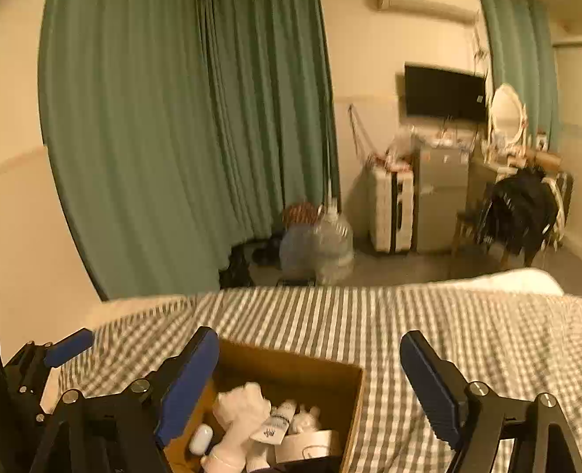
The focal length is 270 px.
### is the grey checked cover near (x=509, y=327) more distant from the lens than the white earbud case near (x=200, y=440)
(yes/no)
Yes

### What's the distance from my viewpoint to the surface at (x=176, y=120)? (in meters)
1.379 meters

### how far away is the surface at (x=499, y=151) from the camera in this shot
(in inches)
59.9 inches

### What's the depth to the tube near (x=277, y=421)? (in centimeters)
24.8 centimeters

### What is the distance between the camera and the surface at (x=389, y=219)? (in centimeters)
169.9 centimeters

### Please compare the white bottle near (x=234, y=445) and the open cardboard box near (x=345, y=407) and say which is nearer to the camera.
The white bottle

